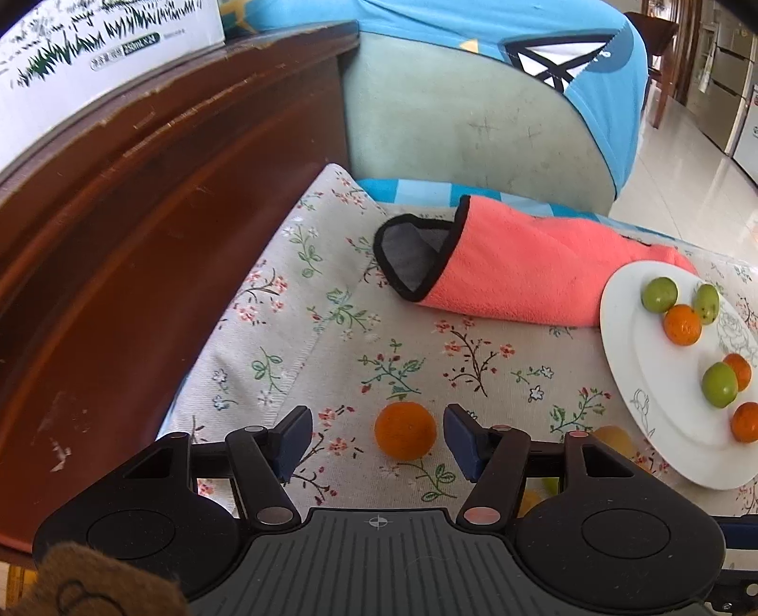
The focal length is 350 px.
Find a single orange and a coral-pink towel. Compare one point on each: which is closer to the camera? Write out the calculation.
Single orange: at (405, 430), depth ≈ 17.1 cm
Coral-pink towel: at (521, 280), depth ≈ 22.8 cm
Depths: 17.1 < 22.8
Closer to the camera: single orange
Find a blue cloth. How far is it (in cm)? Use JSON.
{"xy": [569, 57], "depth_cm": 21.7}
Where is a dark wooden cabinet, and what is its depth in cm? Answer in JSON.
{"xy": [142, 213], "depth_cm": 13.5}
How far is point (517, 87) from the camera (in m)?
0.26
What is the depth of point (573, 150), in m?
0.29
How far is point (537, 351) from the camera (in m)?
0.22
